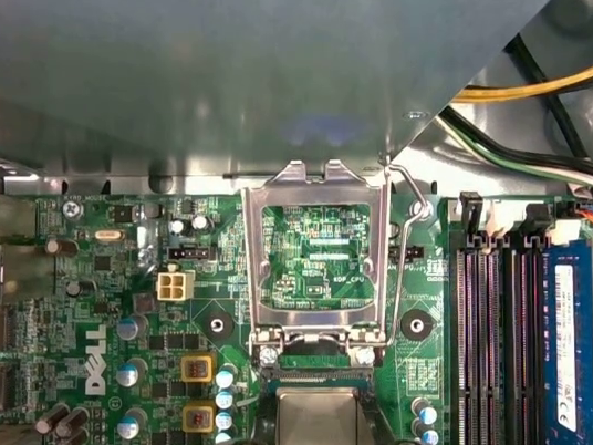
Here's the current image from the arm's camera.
Depth comparison between the cpu at (318, 423) and the surface at (364, 176): which is farther?
A) the surface at (364, 176)
B) the cpu at (318, 423)
A) the surface at (364, 176)

Depth comparison between the surface at (70, 240) and the surface at (455, 28): which is farther?
A) the surface at (455, 28)
B) the surface at (70, 240)
B) the surface at (70, 240)

Depth comparison between the socket at (315, 375) and the surface at (583, 62): which is farther?
A) the socket at (315, 375)
B) the surface at (583, 62)
B) the surface at (583, 62)

What is the distance between the camera and the surface at (38, 236)?
A) 11.3 centimetres
B) 16.7 centimetres
B) 16.7 centimetres

